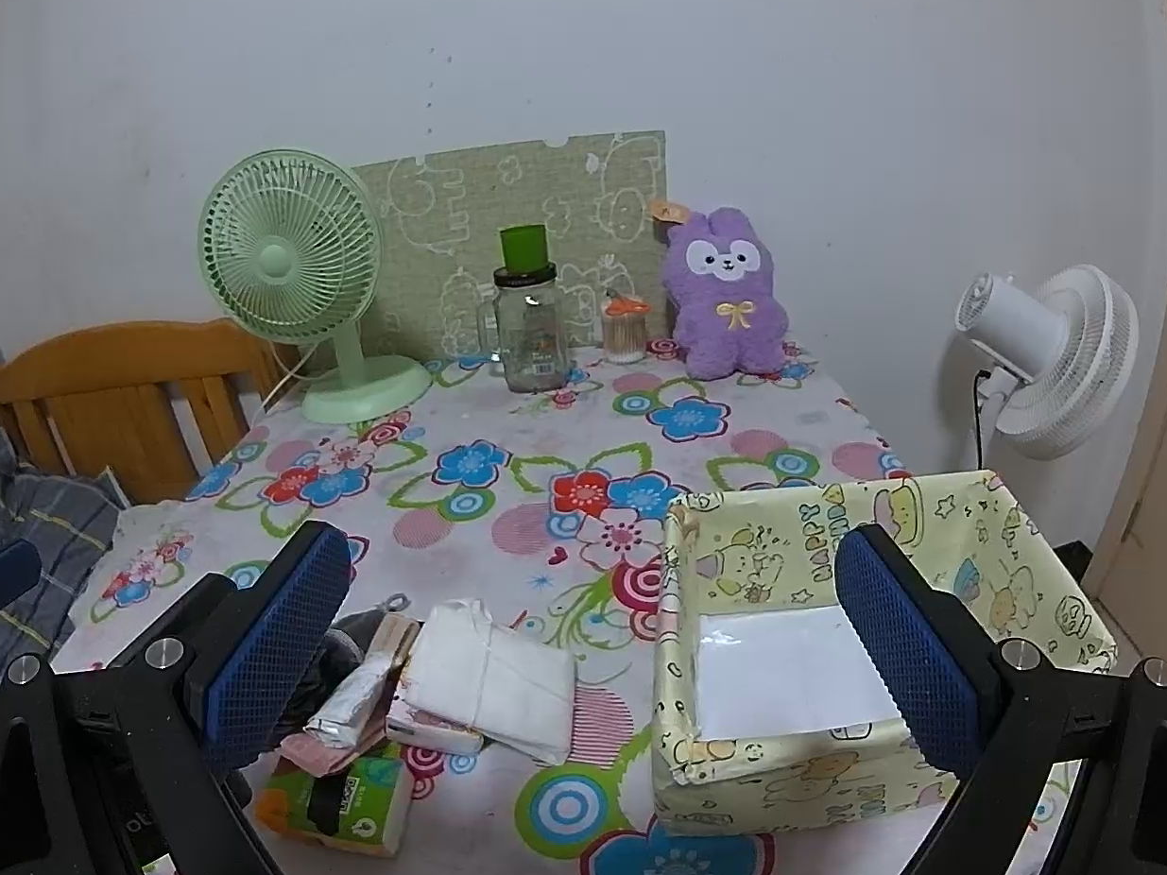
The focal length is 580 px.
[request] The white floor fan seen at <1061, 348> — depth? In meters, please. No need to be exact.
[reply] ~0.60 m
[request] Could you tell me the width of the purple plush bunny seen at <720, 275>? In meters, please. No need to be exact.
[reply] ~0.12 m
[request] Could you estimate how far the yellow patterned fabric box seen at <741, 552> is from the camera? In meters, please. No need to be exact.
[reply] ~0.30 m
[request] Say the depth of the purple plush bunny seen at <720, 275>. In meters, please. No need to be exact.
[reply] ~0.67 m
